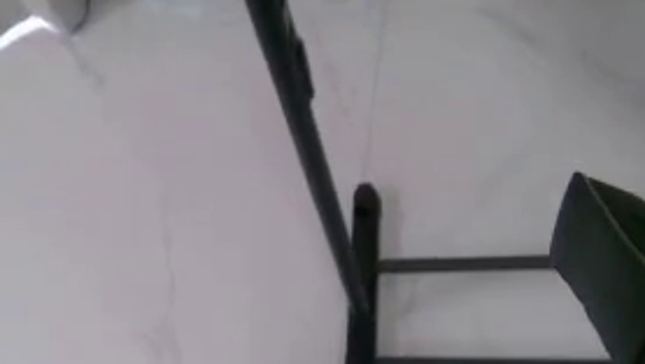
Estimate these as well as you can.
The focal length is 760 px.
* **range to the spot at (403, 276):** 1.065m.
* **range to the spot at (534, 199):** 1.098m.
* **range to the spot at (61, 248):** 1.188m.
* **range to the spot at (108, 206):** 1.217m.
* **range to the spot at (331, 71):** 1.290m.
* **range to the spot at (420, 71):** 1.258m.
